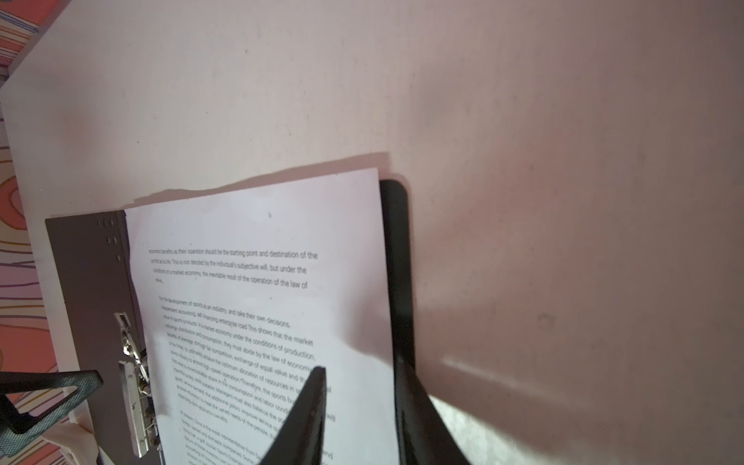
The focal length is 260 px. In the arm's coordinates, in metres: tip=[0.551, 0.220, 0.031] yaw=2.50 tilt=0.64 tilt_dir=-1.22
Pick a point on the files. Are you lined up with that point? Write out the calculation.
Files: at (258, 289)
Spot straight below the gripper: (373, 361)
Offset right in the picture ~ -0.065 m
Offset up in the picture ~ 0.018 m
Picture right, in the arm's axes = (cos(yaw), sin(yaw)) = (cos(2.50), sin(2.50)) = (-0.801, 0.598)
Picture up, in the arm's axes = (-sin(yaw), cos(yaw)) = (-0.598, -0.801)
Move = offset right * picture right + offset up * picture up = -0.065 * (-0.801, 0.598) + 0.018 * (-0.598, -0.801) = (0.041, -0.053) m
New position = tip + move = (0.551, 0.220) + (0.041, -0.053) = (0.592, 0.167) m
Distance to move = sqrt(0.041**2 + (-0.053)**2) = 0.067 m
Lined up (within 0.02 m)? 0.067 >= 0.02, so no
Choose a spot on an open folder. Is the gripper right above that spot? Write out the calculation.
Open folder: at (86, 281)
Spot straight below the gripper: (373, 361)
Offset right in the picture ~ -0.361 m
Offset up in the picture ~ -0.029 m, after correcting for the viewing angle (in raw pixels, the point is above the landing spot)
Picture right, in the arm's axes = (cos(yaw), sin(yaw)) = (cos(2.50), sin(2.50)) = (-0.801, 0.598)
Picture up, in the arm's axes = (-sin(yaw), cos(yaw)) = (-0.598, -0.801)
Move = offset right * picture right + offset up * picture up = -0.361 * (-0.801, 0.598) + (-0.029) * (-0.598, -0.801) = (0.307, -0.193) m
New position = tip + move = (0.551, 0.220) + (0.307, -0.193) = (0.858, 0.027) m
Distance to move = sqrt(0.307**2 + (-0.193)**2) = 0.363 m
Lined up (within 0.02 m)? 0.363 >= 0.02, so no
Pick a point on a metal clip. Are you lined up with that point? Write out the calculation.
Metal clip: at (134, 386)
Spot straight below the gripper: (373, 361)
Offset right in the picture ~ -0.228 m
Offset up in the picture ~ -0.091 m
Picture right, in the arm's axes = (cos(yaw), sin(yaw)) = (cos(2.50), sin(2.50)) = (-0.801, 0.598)
Picture up, in the arm's axes = (-sin(yaw), cos(yaw)) = (-0.598, -0.801)
Move = offset right * picture right + offset up * picture up = -0.228 * (-0.801, 0.598) + (-0.091) * (-0.598, -0.801) = (0.237, -0.063) m
New position = tip + move = (0.551, 0.220) + (0.237, -0.063) = (0.788, 0.157) m
Distance to move = sqrt(0.237**2 + (-0.063)**2) = 0.245 m
Lined up (within 0.02 m)? 0.245 >= 0.02, so no
